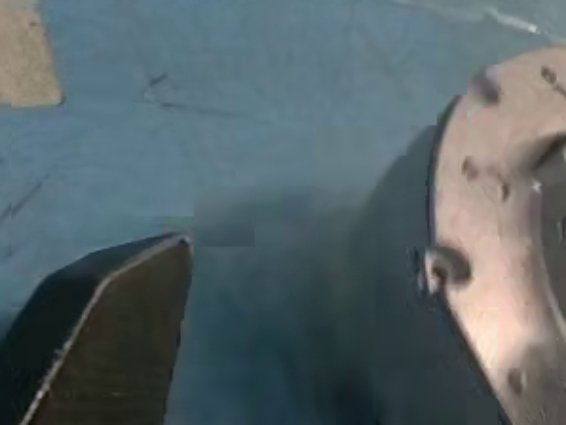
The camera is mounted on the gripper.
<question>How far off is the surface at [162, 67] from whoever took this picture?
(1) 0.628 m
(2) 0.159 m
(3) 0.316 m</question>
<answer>2</answer>
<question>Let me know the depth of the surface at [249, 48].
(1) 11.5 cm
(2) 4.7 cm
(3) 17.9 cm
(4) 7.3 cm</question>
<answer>3</answer>
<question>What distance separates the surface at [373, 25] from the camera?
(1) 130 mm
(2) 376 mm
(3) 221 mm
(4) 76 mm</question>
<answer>3</answer>
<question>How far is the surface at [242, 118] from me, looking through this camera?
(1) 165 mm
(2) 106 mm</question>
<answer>1</answer>
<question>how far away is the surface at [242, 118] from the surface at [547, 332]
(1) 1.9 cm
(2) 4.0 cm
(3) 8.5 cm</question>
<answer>3</answer>
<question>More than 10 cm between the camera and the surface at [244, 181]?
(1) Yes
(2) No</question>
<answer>1</answer>
